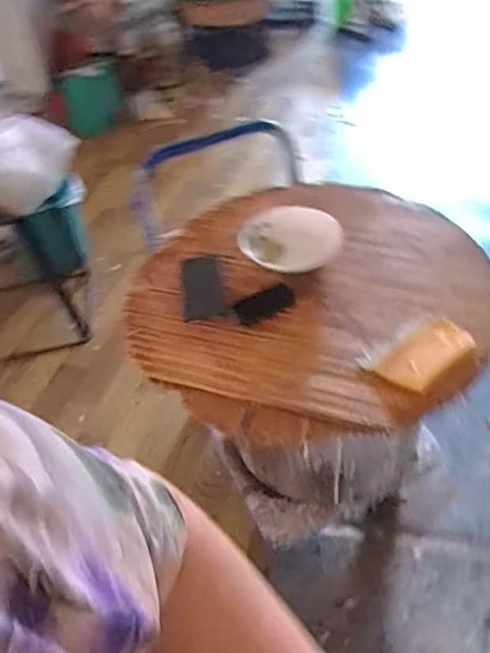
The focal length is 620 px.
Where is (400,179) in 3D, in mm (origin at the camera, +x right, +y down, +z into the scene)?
(710, -670, 2748)

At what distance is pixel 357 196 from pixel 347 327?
37.1cm

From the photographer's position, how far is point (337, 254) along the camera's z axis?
1.13m

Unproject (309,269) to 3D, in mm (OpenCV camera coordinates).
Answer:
(117, -103, 1112)

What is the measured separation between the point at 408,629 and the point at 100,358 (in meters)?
1.17

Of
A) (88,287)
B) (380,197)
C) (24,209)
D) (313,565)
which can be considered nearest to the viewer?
(380,197)

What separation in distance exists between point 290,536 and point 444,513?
38.2 centimetres

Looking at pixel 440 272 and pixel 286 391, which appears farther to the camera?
pixel 440 272

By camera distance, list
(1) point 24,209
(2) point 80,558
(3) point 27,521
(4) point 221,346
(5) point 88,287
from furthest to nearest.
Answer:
1. (5) point 88,287
2. (1) point 24,209
3. (4) point 221,346
4. (2) point 80,558
5. (3) point 27,521

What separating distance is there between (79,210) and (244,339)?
1.60 meters

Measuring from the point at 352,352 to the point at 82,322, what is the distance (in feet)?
4.20

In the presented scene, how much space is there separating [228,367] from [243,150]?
1532 mm

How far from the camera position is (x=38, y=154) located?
1.79 m

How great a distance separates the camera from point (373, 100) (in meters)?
2.56

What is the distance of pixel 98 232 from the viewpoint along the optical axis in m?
2.55

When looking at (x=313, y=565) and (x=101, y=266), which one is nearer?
(x=313, y=565)

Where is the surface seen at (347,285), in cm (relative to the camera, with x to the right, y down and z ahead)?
(18.2, -7.4, 108.8)

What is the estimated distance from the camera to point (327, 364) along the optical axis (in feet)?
3.23

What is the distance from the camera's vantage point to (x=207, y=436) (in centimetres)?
168.1

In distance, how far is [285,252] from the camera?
1.18m

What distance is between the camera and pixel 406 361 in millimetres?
949

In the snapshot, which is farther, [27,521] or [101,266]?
[101,266]

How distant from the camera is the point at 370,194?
126.5 centimetres
